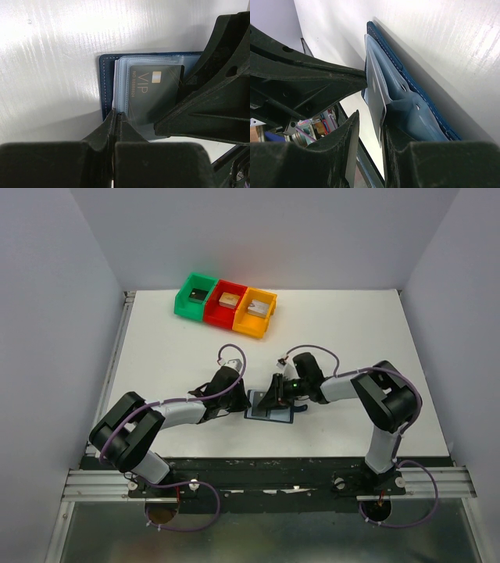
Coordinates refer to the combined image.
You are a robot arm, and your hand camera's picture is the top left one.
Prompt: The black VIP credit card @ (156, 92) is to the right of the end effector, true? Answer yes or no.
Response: yes

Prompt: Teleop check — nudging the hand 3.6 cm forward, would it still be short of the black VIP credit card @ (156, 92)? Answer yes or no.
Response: no

